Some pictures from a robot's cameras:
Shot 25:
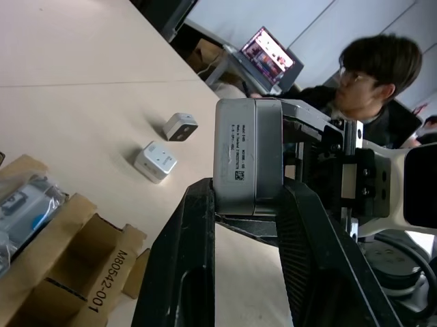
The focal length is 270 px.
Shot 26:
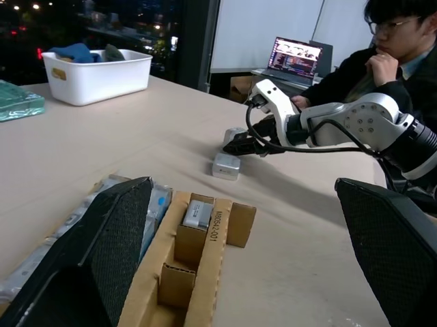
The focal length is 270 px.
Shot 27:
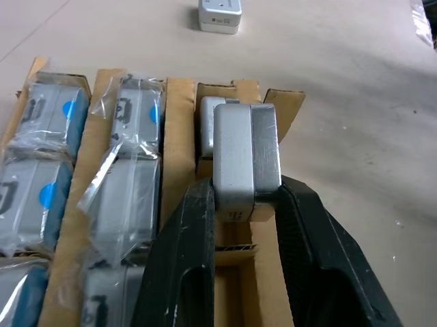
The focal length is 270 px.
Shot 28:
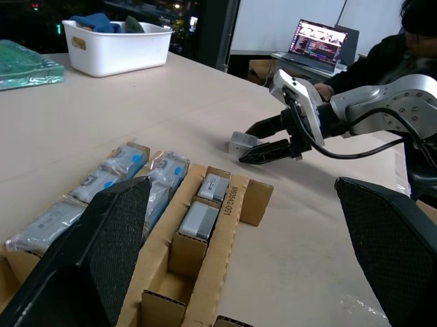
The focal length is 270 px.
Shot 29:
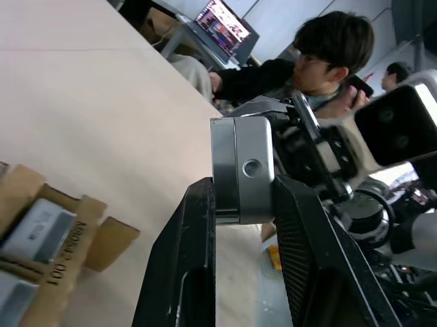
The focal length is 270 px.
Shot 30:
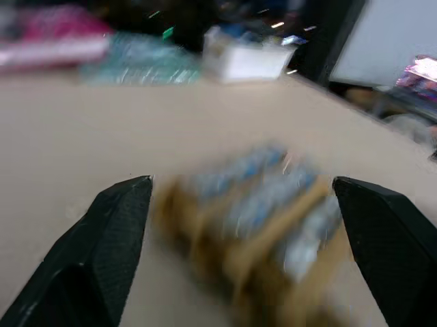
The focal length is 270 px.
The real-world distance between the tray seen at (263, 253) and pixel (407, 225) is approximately 12.3 cm.
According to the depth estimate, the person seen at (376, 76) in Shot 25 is 81.9 cm from the camera.
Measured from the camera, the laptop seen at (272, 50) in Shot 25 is 147.7 cm away.
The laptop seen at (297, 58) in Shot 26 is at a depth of 152.7 cm.
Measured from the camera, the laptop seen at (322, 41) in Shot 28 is 146.3 cm away.
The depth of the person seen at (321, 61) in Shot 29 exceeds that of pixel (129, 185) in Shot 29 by 58.8 cm.
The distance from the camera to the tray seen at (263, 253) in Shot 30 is 17.9 cm.
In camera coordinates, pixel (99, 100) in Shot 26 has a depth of 60.2 cm.
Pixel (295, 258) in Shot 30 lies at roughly 18.0 cm from the camera.
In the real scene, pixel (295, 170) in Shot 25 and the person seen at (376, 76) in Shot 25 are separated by 84.7 cm, point to point.
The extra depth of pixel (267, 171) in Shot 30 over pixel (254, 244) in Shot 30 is 8.0 cm.
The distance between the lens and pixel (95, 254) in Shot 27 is 10.1 cm.
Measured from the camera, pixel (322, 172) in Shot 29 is 15.6 cm away.
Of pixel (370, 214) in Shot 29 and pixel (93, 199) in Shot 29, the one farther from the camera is pixel (370, 214) in Shot 29.
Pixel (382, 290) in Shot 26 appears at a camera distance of 7.4 cm.
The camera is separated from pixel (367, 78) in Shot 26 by 92.2 cm.
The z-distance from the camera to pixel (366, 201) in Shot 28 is 8.2 cm.
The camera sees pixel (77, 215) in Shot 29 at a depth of 16.9 cm.
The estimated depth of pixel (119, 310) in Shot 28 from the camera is 7.3 cm.
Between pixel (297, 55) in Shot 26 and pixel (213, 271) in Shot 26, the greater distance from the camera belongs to pixel (297, 55) in Shot 26.
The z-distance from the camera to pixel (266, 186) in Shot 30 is 22.9 cm.
